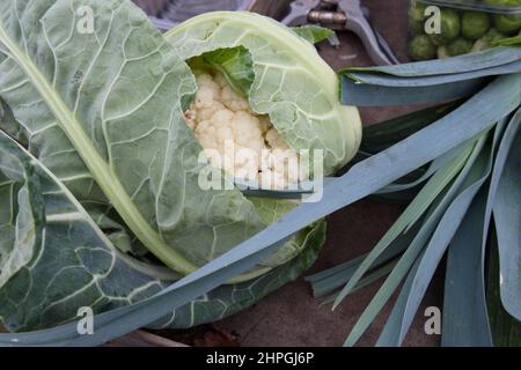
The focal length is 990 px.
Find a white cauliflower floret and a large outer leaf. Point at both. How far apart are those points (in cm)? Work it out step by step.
White cauliflower floret: at (240, 135), depth ≈ 81.6 cm
Large outer leaf: at (281, 81), depth ≈ 81.1 cm
Offset in the image plane ≈ 5.6 cm
Depth offset = 81.6 - 81.1 = 0.5 cm
Distance = √(offset in the image plane² + depth offset²) = √(5.6² + 0.5²) = 5.6 cm
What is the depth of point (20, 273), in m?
0.714
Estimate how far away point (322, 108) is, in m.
0.823
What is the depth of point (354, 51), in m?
1.097
